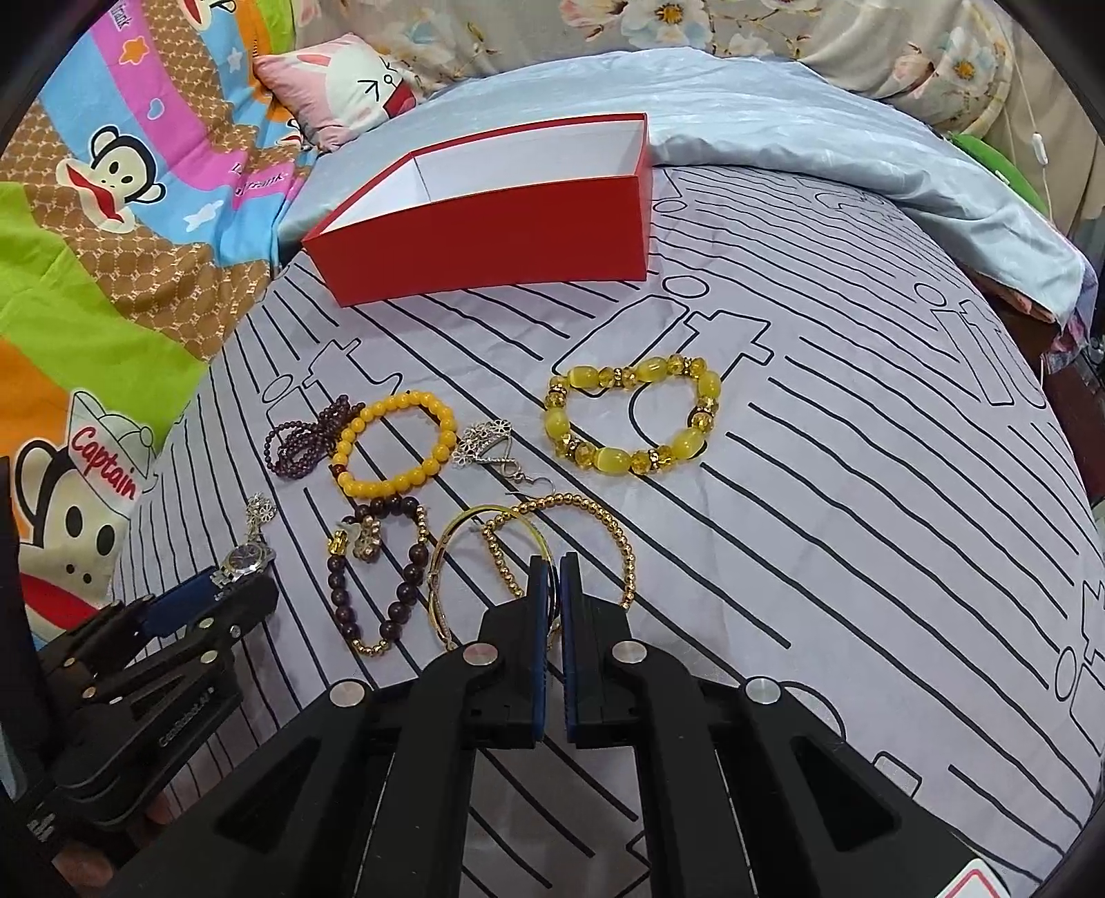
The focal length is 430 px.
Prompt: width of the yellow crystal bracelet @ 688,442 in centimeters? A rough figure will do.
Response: about 7 centimetres

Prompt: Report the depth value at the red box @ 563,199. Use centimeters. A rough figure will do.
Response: about 20 centimetres

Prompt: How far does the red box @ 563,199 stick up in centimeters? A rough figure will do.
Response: about 6 centimetres

